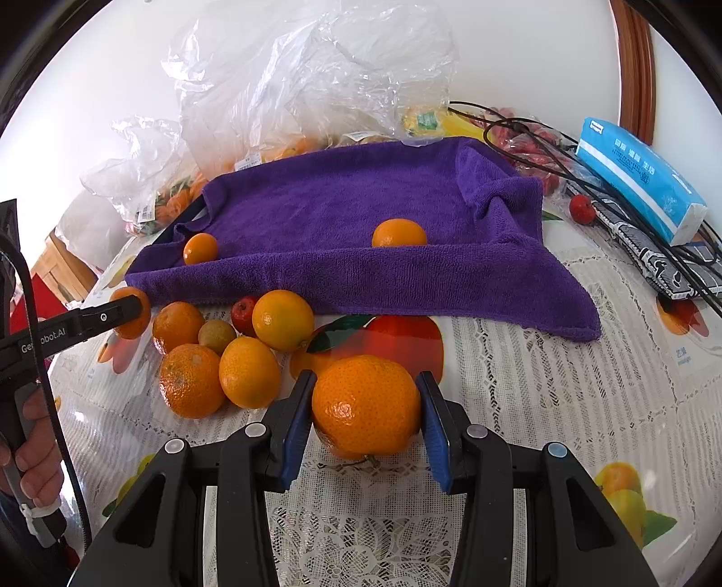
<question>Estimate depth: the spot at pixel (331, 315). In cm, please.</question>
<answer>16.5 cm from the camera.</answer>
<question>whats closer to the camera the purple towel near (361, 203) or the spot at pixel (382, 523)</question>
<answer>The spot at pixel (382, 523).</answer>
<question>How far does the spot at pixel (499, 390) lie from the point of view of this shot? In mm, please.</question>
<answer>About 117 mm.</answer>
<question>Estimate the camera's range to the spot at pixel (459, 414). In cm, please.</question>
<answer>Somewhere near 8.3 cm.</answer>
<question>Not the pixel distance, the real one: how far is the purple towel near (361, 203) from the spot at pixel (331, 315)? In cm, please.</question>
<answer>About 12.8 cm apart.</answer>
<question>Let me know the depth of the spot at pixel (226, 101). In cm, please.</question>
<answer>It's 22.0 cm away.</answer>
